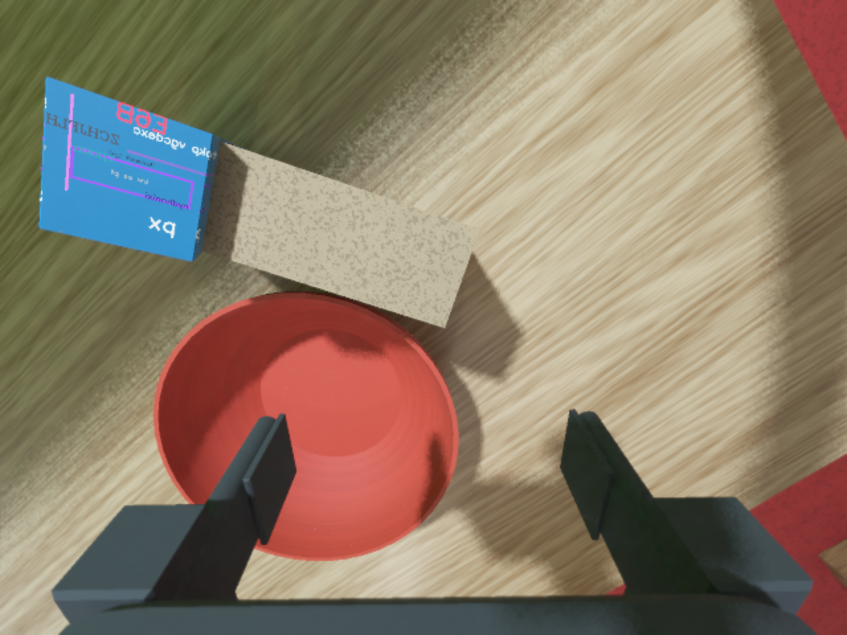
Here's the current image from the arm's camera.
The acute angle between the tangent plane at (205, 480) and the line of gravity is 15°.
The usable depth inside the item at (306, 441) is 0.061 m.
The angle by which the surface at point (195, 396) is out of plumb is 27°.
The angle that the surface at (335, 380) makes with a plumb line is 90°.
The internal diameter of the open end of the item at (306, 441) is 0.185 m.
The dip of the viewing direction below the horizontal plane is 75°.
